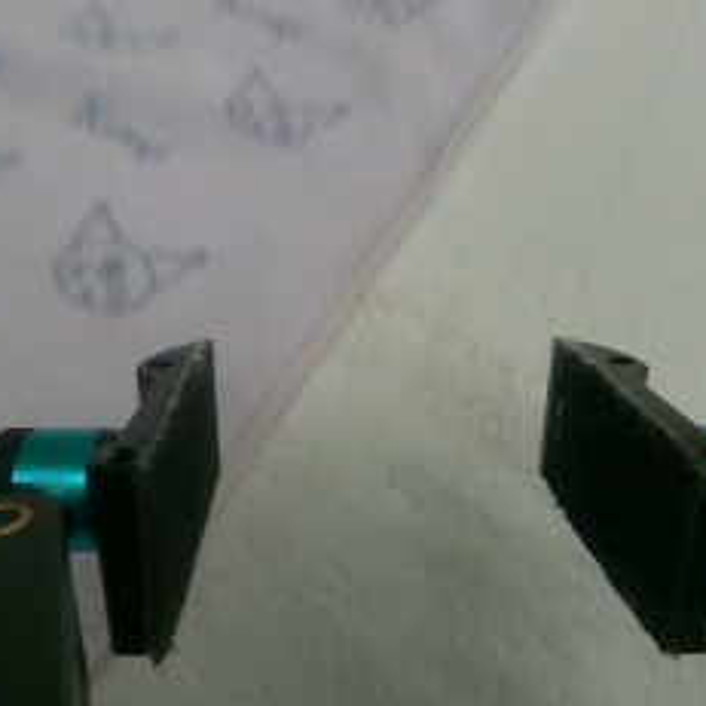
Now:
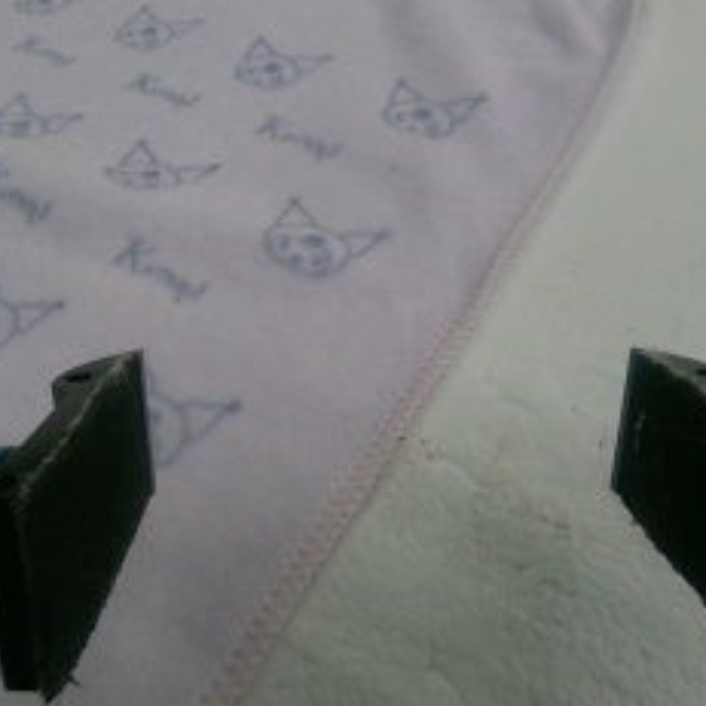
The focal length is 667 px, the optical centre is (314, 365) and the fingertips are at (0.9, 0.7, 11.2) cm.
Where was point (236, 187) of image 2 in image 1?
[197, 57]
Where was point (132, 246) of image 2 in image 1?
[90, 106]
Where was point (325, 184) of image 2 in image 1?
[285, 59]
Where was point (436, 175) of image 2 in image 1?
[393, 58]
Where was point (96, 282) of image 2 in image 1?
[51, 134]
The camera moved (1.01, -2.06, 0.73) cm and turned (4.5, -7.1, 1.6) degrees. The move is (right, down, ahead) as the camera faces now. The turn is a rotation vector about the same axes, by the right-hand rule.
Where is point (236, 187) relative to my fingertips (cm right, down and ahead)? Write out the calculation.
Same point in image 1: (197, 57)
Lens distortion: small
Corrected for the turn = (197, 57) rotated by (-4.5, 7.1, -1.6) degrees = (276, 124)
Shift in y = 124 - 187 = -63 px
Pixels from centre = 124 - 365 = -241 px
Depth = (focal length × move down - pixels from centre × move ahead) / shift = (667 × (-2.06) - (-241) × 0.73) / (-63) = (-1374.02 - (-175.93)) / (-63) = -1198.09 / (-63) = 19.0 cm
Right of the camera = (x - centre x) × depth / focal length = (236 - 314) × 19.0 / 667 = -2.2 cm
Down from the camera = (y - centre y) × depth / focal length = (187 - 365) × 19.0 / 667 = -5.1 cm
From the fingertips = (right, down, depth) - fingertips = (-2.2, -5.1, 19.0) - (0.9, 0.7, 11.2) = (-3.1, -5.8, 7.8) cm
Would closing now pinch that exact spot? no
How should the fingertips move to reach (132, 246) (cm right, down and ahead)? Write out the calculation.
Same point in image 1: (90, 106)
Lens distortion: small
Corrected for the turn = (90, 106) rotated by (-4.5, 7.1, -1.6) degrees = (177, 177)
Shift in y = 177 - 246 = -69 px
Pixels from centre = 177 - 365 = -188 px
Depth = (focal length × move down - pixels from centre × move ahead) / shift = (667 × (-2.06) - (-188) × 0.73) / (-69) = (-1374.02 - (-137.24)) / (-69) = -1236.78 / (-69) = 17.9 cm
Right of the camera = (x - centre x) × depth / focal length = (132 - 314) × 17.9 / 667 = -4.9 cm
Down from the camera = (y - centre y) × depth / focal length = (246 - 365) × 17.9 / 667 = -3.2 cm
From the fingertips = (right, down, depth) - fingertips = (-4.9, -3.2, 17.9) - (0.9, 0.7, 11.2) = (-5.8, -3.9, 6.7) cm
Would closing now pinch that exact spot? no
